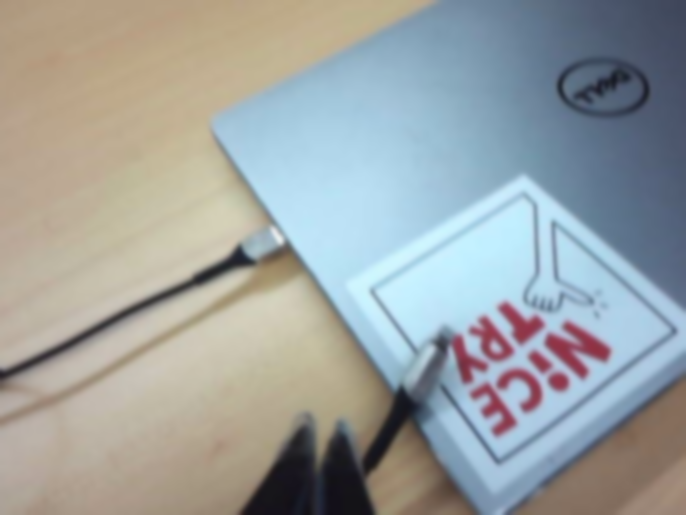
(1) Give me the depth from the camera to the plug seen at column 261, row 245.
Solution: 9.7 in.
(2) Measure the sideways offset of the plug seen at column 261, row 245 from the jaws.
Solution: Left by 1.6 in.
